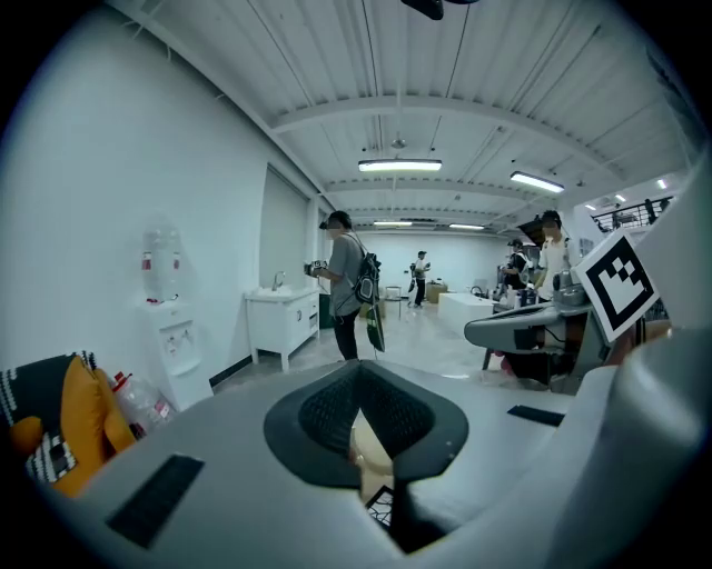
### Which one is less deep in the scene, the spot at (240,190) or the spot at (376,246)?
I'd say the spot at (240,190).

### depth check: the spot at (295,310) vs the spot at (348,150), which is farther
The farther one is the spot at (348,150).

### I'm trying to figure out if the spot at (313,160) or the spot at (299,193) is closer to the camera. Which?
The spot at (313,160) is closer to the camera.

### In this image, is the spot at (285,302) over 1 metre away from the camera? Reply YES or NO.
YES.

### What's the as-the-crow-flies distance from the spot at (348,150) to the spot at (295,310), in m?
About 2.51 metres apart.

